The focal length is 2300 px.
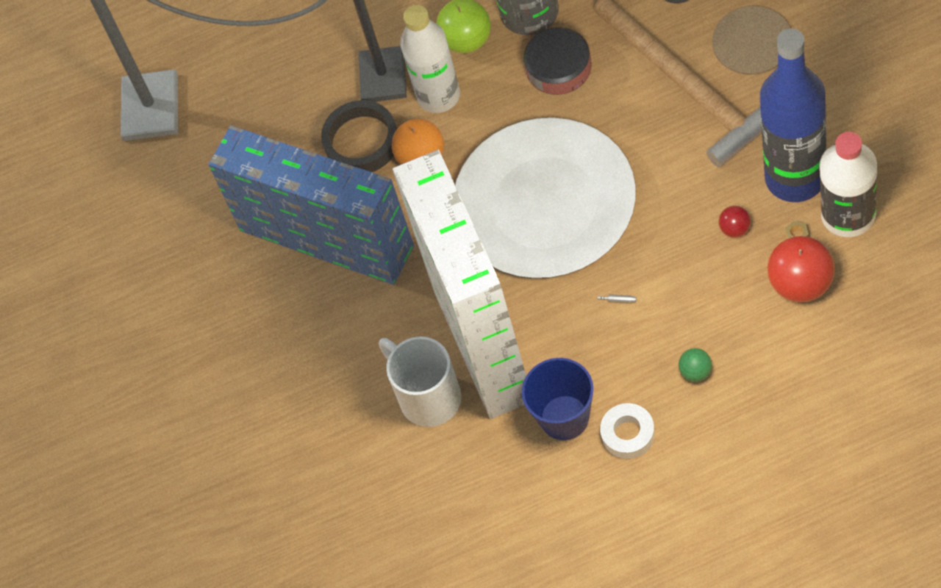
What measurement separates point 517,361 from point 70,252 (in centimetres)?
64.8

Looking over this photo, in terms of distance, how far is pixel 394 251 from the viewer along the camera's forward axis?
2.804 meters

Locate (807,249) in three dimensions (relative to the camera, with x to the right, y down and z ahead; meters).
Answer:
(0.396, -0.052, 2.702)

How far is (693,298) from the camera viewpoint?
2775mm

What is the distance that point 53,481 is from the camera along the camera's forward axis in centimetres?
278.5

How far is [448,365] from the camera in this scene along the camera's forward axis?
2.677 m

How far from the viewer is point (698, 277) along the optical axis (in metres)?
2.787

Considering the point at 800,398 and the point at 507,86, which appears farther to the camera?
the point at 507,86

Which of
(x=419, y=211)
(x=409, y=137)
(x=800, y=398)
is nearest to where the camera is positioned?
(x=419, y=211)

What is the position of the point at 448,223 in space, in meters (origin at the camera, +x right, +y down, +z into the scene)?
(-0.025, -0.078, 2.519)

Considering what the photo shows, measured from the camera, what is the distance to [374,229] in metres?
2.720

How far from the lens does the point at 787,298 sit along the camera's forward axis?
2.722 meters

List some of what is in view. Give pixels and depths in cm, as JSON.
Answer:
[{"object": "mug", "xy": [422, 380], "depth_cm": 277.2}]

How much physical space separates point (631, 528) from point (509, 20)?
0.708m

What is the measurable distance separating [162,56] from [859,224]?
37.39 inches

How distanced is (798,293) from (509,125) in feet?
1.494

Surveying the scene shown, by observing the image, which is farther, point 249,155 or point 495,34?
point 495,34

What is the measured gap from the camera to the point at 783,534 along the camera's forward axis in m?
2.620
